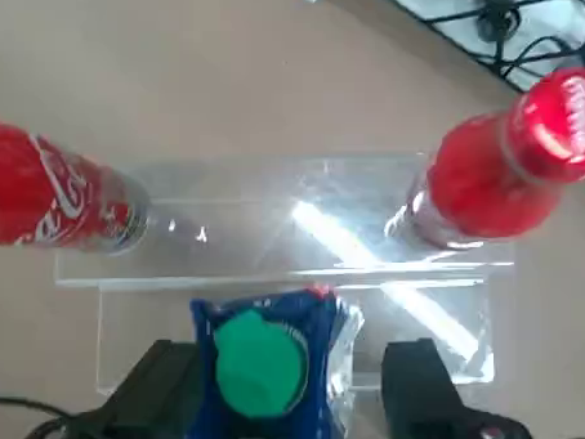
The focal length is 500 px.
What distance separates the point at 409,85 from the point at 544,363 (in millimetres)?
280

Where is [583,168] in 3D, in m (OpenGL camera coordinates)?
(0.077, 0.014, -0.126)

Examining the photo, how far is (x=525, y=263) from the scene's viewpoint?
43.5 centimetres

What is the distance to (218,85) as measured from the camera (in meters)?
0.484

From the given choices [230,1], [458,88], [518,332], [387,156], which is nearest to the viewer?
[387,156]

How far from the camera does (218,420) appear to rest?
165mm

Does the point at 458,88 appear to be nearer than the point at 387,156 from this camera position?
No

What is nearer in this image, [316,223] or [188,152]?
[316,223]

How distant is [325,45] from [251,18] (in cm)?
7.8

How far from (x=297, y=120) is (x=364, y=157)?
182mm

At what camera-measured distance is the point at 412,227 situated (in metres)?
0.275

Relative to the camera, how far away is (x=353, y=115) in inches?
18.40

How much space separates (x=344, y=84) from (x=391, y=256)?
0.228m

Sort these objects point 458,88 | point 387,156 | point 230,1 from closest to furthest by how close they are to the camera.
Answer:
1. point 387,156
2. point 458,88
3. point 230,1

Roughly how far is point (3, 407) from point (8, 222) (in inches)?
13.84

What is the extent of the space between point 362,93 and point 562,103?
14.09 inches

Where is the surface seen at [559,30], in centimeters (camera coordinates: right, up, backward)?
(25.9, 18.4, -45.7)

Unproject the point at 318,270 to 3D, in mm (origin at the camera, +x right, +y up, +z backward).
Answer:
(17, -31, -307)

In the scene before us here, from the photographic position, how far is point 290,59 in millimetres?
479

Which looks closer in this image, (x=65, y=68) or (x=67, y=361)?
(x=67, y=361)

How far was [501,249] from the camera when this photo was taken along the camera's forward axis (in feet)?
0.965

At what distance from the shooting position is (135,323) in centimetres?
46.5

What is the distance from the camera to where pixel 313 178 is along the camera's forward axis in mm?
307
